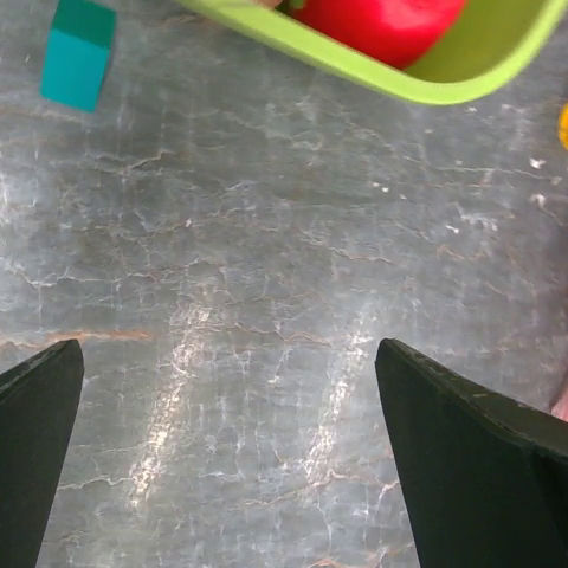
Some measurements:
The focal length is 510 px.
Input: Sweeping your gaze from the left side of the picture, which of the teal cube @ (82, 30) or the red fruit @ (388, 28) would you notice earlier?
Output: the teal cube
Input: Without any mirroring error, which side of the gripper does the teal cube @ (82, 30) show up on in the camera image, left or right?
Output: left
